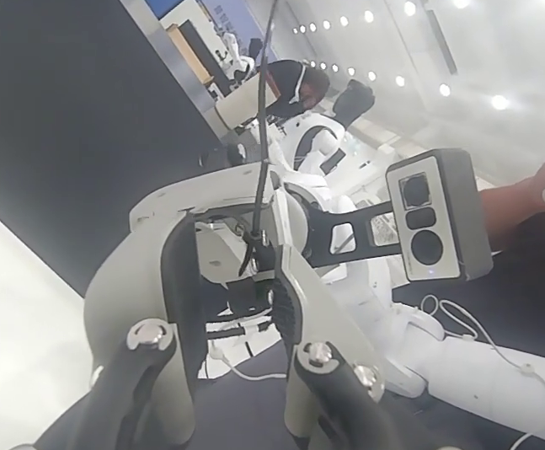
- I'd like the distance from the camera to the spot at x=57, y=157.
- 70.4 centimeters
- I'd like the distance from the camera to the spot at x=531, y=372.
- 44.5 centimeters
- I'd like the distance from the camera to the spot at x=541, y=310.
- 53.1 centimeters
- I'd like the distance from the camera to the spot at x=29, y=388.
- 37.5 centimeters
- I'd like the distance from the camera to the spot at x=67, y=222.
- 75.7 centimeters
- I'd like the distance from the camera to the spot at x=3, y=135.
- 67.7 centimeters
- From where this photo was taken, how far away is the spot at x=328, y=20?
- 631.8 centimeters
